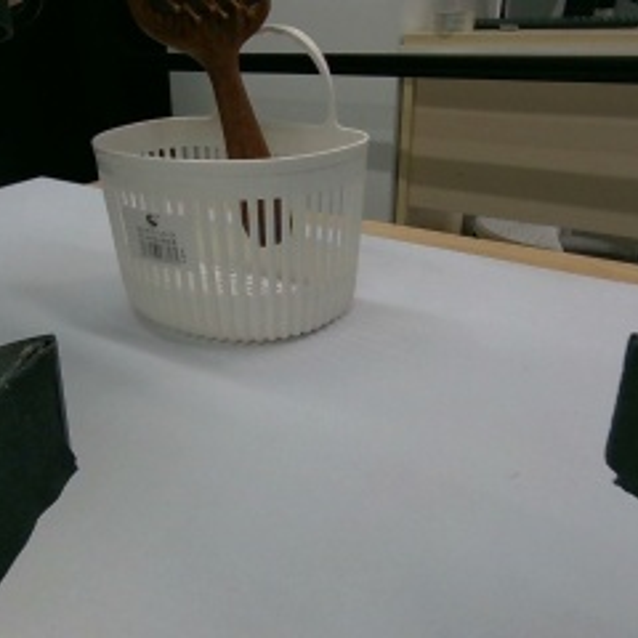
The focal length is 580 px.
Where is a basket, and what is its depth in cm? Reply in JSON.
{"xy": [237, 253], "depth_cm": 28.9}
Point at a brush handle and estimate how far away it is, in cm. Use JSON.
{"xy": [240, 112], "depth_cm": 32.4}
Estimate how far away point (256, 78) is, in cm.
160.2
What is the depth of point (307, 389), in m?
0.28
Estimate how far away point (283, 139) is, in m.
0.36
